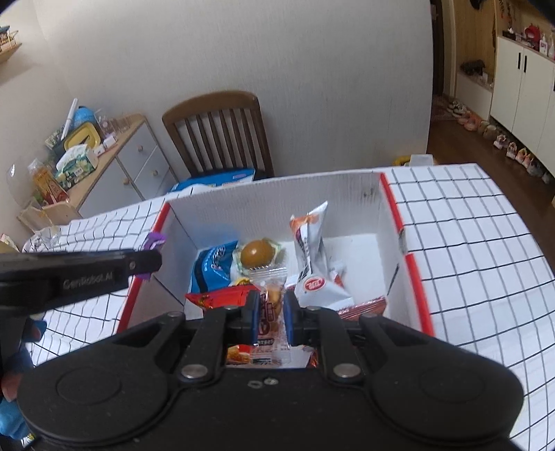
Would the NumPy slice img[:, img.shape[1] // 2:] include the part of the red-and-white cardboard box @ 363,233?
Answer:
yes
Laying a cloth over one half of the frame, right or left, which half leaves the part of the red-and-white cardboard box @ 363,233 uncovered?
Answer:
left
